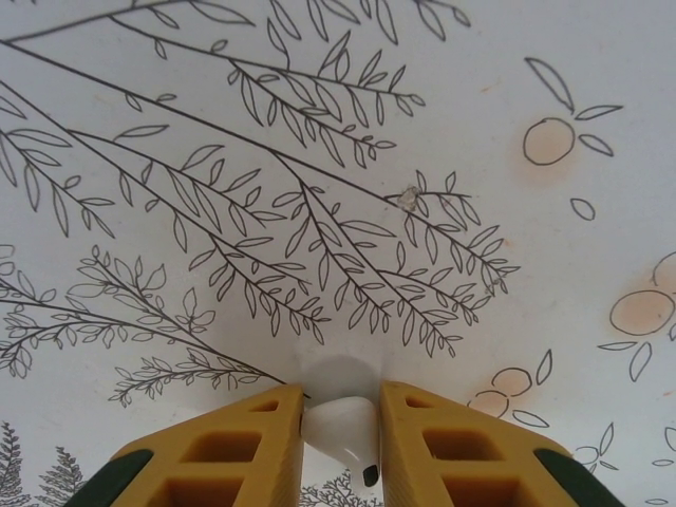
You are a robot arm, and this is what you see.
please estimate depth for the white earbud at pixel (338,428)
Use a full sentence.
=> The distance from the camera to the white earbud at pixel (338,428) is 3.3 inches.
Guess how far pixel (353,457) is from the lens. Use a full sentence.
=> The distance from the camera to pixel (353,457) comes out to 3.4 inches.
What's the depth to pixel (201,358)? Tell me briefly.
=> Along the camera's viewing axis, pixel (201,358) is 3.5 inches out.
How far into the scene is pixel (611,198), counting from the camera? Tell me briefly.
=> Pixel (611,198) lies at roughly 2.9 inches from the camera.
Measure pixel (552,393) to the white earbud at pixel (338,428), straight line. Use a full sentence.
=> The distance separating pixel (552,393) and the white earbud at pixel (338,428) is roughly 1.9 inches.
